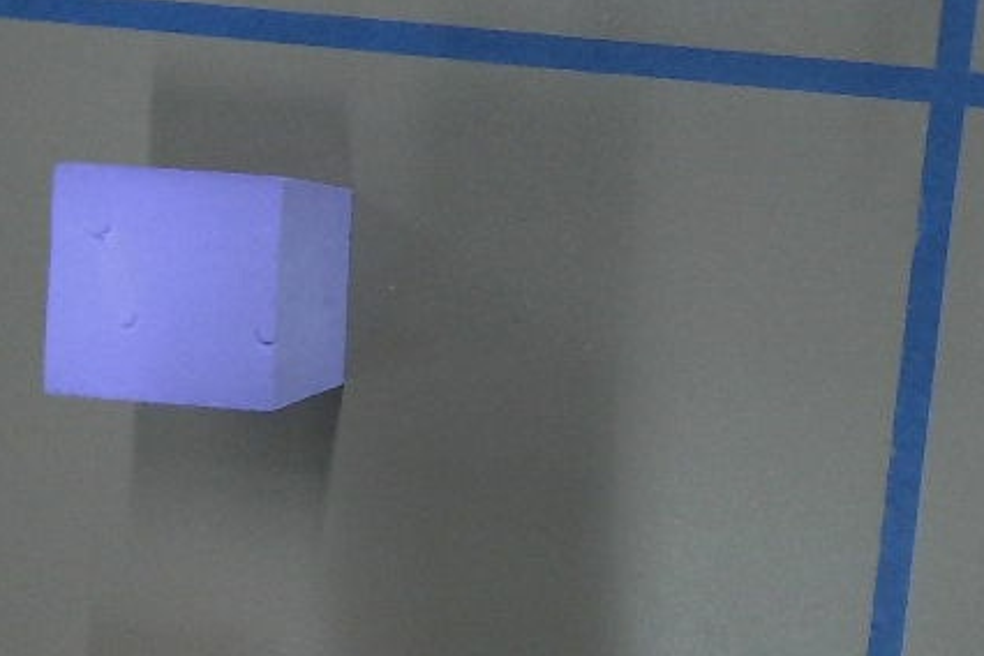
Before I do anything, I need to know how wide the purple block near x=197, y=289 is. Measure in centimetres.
8.2 centimetres
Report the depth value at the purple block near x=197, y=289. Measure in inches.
10.5 inches
